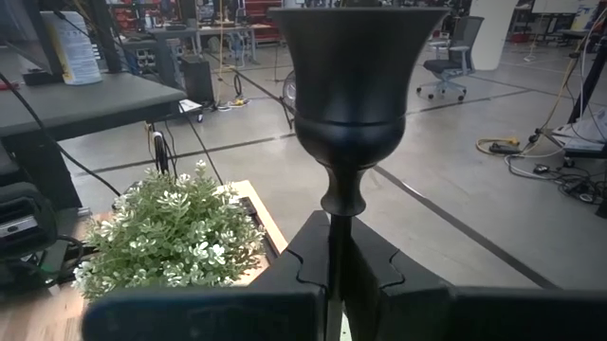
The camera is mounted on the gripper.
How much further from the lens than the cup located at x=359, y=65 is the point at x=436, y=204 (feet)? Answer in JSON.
{"estimate_ft": 6.6}

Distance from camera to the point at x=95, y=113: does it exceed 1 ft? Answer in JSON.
{"estimate": true}

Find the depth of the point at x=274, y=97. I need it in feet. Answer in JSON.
{"estimate_ft": 14.0}

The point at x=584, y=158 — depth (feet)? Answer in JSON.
{"estimate_ft": 7.9}

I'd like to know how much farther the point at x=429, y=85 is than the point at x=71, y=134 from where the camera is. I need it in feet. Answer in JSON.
{"estimate_ft": 12.2}

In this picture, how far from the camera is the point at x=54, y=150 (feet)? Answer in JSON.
{"estimate_ft": 2.4}

